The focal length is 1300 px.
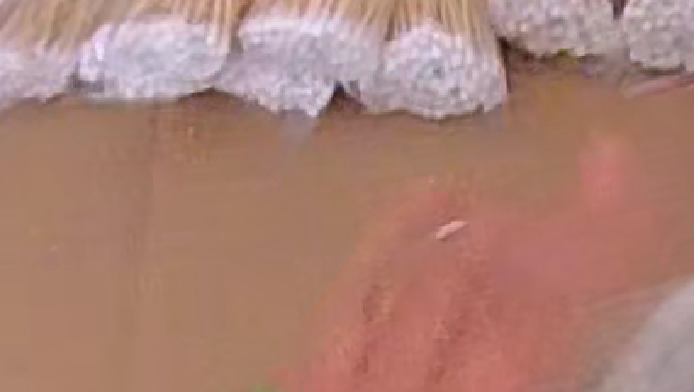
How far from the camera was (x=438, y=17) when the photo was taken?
53.0 centimetres

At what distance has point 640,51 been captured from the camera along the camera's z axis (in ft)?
1.75

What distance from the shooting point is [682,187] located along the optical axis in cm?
51.4

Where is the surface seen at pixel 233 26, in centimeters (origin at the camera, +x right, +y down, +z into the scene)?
(-4.5, -6.7, 50.9)

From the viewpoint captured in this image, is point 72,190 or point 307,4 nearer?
point 307,4

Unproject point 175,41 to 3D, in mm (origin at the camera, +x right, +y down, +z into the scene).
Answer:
(-65, -59, 494)

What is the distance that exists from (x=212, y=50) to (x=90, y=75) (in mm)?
92

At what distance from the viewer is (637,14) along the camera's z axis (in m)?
0.53

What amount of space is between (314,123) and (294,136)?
1.0cm

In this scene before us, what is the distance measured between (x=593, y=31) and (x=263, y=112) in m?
0.14

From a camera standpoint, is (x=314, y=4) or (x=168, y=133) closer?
(x=314, y=4)

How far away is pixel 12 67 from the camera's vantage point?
0.55 m

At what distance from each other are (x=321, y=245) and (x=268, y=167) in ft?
0.13

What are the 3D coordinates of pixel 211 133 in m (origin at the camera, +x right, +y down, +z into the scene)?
(-0.058, -0.027, 0.553)

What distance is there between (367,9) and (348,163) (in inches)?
2.63

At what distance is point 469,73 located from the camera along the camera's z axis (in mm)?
525

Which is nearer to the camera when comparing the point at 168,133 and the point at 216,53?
the point at 216,53

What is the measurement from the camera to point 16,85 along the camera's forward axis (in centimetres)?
56.1

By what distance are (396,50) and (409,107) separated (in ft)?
0.10

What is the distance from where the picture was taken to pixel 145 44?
1.641 ft

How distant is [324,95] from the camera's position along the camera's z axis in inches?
21.07
